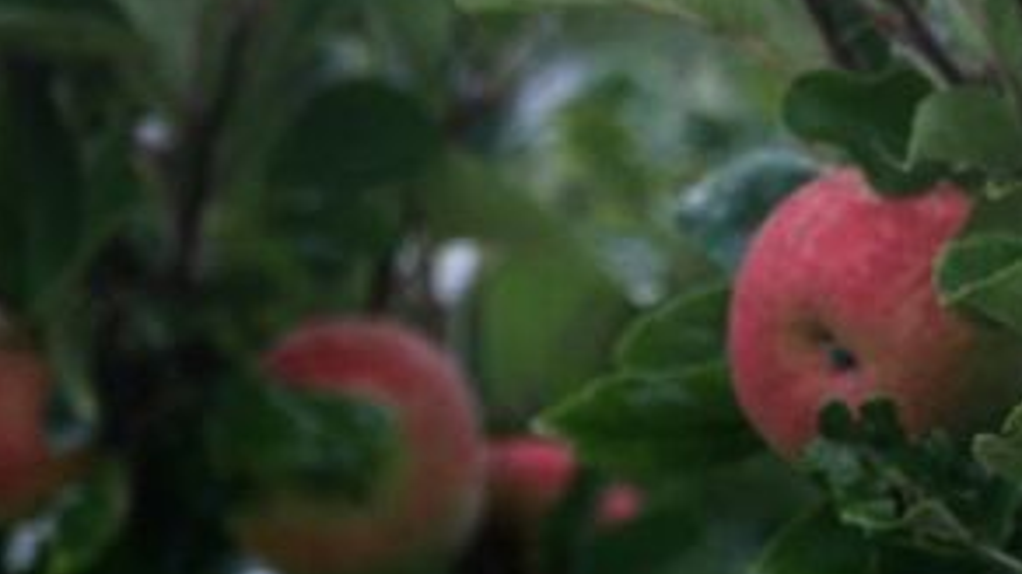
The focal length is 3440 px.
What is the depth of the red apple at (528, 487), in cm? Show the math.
Endpoints: (533, 435), (533, 528)
True size ~ 3.9 cm
Size in the image = 528 - 435 = 93 px
Distance from the camera = focal length * true size / size in the image = 3440 * 3.9 / 93 = 144.3 cm
